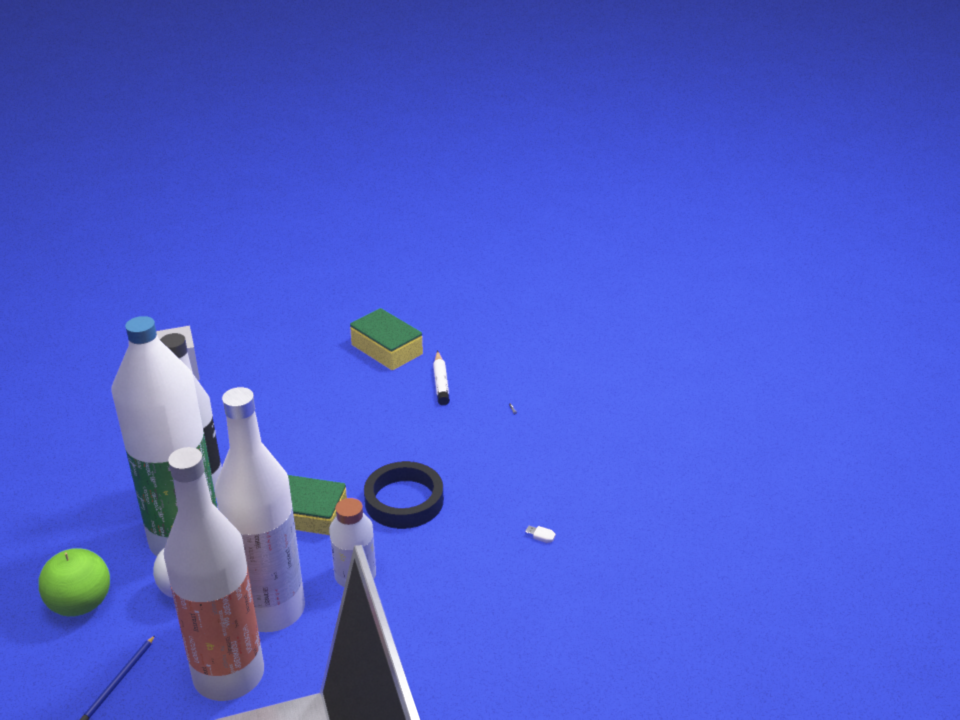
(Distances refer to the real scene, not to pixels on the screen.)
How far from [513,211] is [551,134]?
0.347 metres

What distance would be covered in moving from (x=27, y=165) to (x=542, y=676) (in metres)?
1.571

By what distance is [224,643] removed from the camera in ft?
3.711

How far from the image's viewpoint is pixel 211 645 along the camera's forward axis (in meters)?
1.129

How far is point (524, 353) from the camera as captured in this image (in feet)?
5.551

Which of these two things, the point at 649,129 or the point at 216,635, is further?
the point at 649,129

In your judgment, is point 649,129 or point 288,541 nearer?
point 288,541

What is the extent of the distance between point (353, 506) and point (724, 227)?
1.022m

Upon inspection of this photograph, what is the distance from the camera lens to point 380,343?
1646 mm

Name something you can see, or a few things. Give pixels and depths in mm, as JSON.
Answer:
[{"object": "marker", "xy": [441, 380], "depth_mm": 1608}]

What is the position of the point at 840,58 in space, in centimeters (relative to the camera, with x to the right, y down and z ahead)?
(85.7, -71.7, 268.0)

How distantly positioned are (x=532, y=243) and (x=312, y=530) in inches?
30.49

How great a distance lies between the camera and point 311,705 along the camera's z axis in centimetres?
116.0

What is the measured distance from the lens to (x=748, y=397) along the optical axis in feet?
5.257

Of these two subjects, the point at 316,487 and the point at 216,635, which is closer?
the point at 216,635

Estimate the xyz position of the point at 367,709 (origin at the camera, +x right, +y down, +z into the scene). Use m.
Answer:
(-0.102, 0.316, 1.018)

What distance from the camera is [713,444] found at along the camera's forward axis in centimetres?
151.8

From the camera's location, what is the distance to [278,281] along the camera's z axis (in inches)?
73.30
